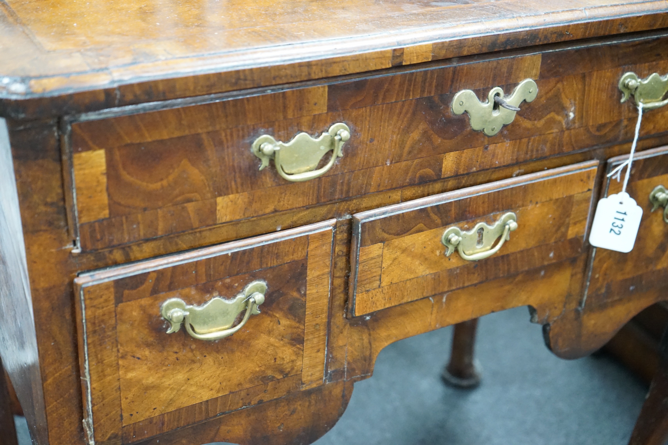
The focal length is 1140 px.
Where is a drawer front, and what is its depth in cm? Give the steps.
Position in the image: (423, 227)
Endpoints: (350, 275), (591, 199)
Size in the image = sqrt((591 - 350)**2 + (275 - 199)**2) = 253 px
True size ~ 21.5 cm
Distance from the camera = focal length * true size / size in the image = 1140 * 21.5 / 253 = 96.9 cm
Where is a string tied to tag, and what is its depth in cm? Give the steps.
Position in the image: (630, 155)
Endpoints: (622, 192), (641, 102)
Size in the image = sqrt((641 - 622)**2 + (192 - 102)**2) = 92 px
True size ~ 8.3 cm
Distance from the camera = focal length * true size / size in the image = 1140 * 8.3 / 92 = 102.8 cm
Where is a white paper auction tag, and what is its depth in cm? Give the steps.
Position in the image: (616, 223)
Endpoints: (606, 248), (626, 193)
Size in the image = sqrt((626 - 606)**2 + (248 - 193)**2) = 59 px
True size ~ 5.2 cm
Distance from the camera = focal length * true size / size in the image = 1140 * 5.2 / 59 = 100.5 cm
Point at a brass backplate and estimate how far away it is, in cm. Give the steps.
Position in the image: (491, 109)
Endpoints: (454, 113), (537, 93)
Size in the image = sqrt((537 - 454)**2 + (113 - 93)**2) = 85 px
True size ~ 7.0 cm
Distance from the camera = focal length * true size / size in the image = 1140 * 7.0 / 85 = 93.9 cm
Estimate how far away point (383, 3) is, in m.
0.954
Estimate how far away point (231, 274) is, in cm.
88.1
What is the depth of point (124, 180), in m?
0.817
